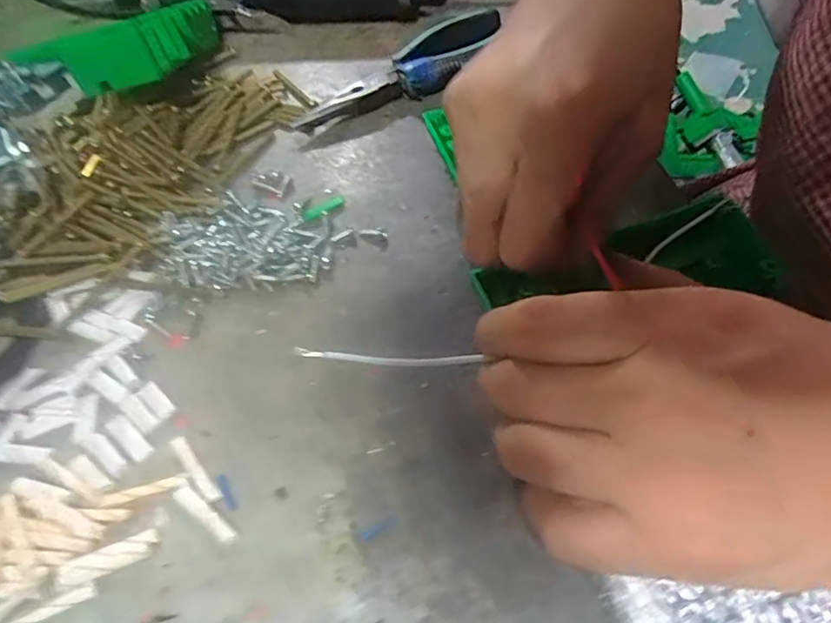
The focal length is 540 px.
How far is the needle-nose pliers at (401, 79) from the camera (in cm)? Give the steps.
Edges: (309, 133), (491, 9)
Real span across the view ≈ 13.6 cm
Span in the image = √((491 − 309)² + (133 − 9)²) = 220 px
Distance = focal length × real span ÷ span in the image = 540 × 13.6 ÷ 220 = 33.4 cm
